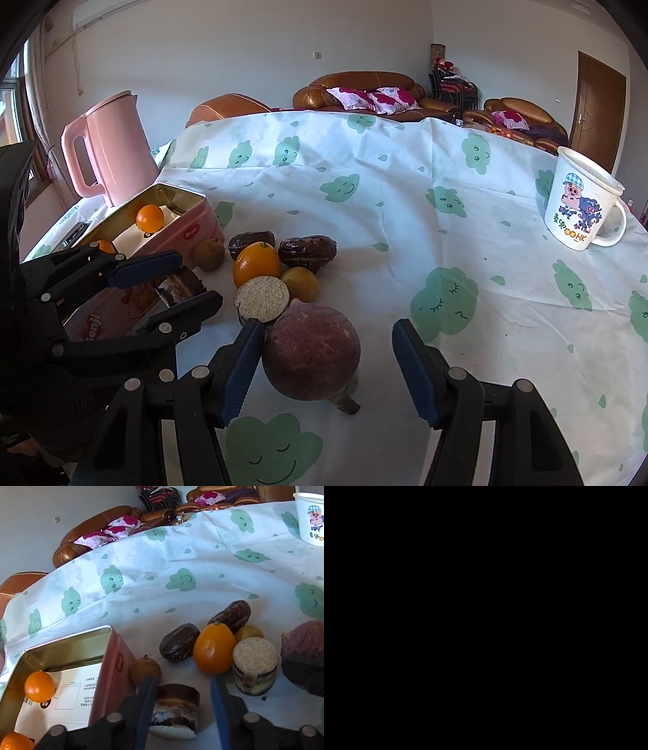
Query: Who's farther from the camera here, the pink tin at (112,668) or the round crumb-topped cake at (256,665)?
Result: The pink tin.
Query: Give me the range from the camera to the white cartoon mug at (318,518).
Result: 22.9 cm.
Query: Work out how far the purple round fruit at (313,641) is from the camera's viewpoint.
Result: 9.1 cm.
Query: Camera-wise, point (182,633) or point (244,565), which is closer?
Result: Point (182,633).
Query: What's the z-distance of the layered cake slice at (176,712) from the camera?
Result: 10.6 cm.
Query: In terms of distance from the camera, does point (211,651) exceed point (201,745)? True or false?
Result: True.
Query: Could you work out the distance between the round crumb-topped cake at (256,665) and the layered cake slice at (176,712)?
Result: 6.0 cm.
Query: Check whether the distance from the camera to point (203,527) is below 50 cm. True or false?
Result: True.
